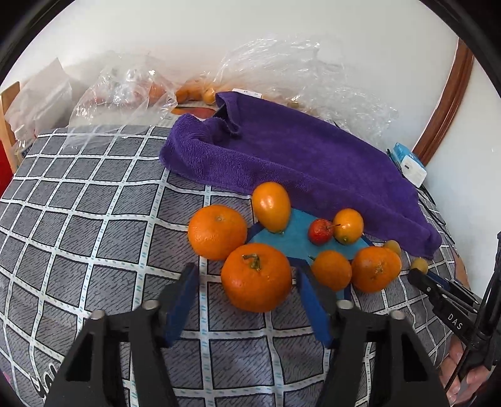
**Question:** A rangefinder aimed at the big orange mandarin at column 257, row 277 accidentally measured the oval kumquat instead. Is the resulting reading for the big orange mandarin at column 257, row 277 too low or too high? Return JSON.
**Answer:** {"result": "too high"}

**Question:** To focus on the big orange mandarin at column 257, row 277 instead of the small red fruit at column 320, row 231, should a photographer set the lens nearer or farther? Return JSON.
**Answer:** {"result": "nearer"}

